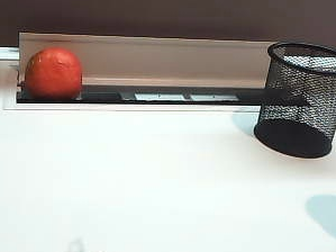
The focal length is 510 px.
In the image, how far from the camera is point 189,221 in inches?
16.85

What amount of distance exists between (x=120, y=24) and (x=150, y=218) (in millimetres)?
351

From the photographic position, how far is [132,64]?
0.687 m

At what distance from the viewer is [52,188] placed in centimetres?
44.2

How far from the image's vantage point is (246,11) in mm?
730

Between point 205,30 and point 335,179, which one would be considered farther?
point 205,30

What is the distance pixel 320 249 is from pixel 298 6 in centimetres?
42.8

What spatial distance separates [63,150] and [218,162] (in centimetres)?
15.4

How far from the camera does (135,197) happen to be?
44.7 centimetres

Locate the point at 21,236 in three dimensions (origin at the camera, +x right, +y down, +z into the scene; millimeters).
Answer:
(-109, 82, 385)

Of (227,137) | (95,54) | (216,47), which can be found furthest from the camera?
(216,47)

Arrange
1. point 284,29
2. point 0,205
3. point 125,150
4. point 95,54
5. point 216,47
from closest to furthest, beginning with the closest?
point 0,205 < point 125,150 < point 95,54 < point 216,47 < point 284,29

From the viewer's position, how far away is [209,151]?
1.757 feet

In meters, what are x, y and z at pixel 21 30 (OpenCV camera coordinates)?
(-0.197, -0.128, 0.670)

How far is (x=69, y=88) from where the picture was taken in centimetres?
59.9

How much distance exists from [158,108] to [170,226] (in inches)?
8.65

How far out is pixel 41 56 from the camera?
0.593 meters

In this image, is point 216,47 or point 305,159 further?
point 216,47

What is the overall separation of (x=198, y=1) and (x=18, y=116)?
30.5 cm

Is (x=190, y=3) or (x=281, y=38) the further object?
(x=281, y=38)

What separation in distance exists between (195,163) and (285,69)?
0.133 metres

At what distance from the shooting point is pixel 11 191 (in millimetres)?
431

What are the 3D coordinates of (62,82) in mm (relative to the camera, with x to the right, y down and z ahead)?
(-124, -51, 592)
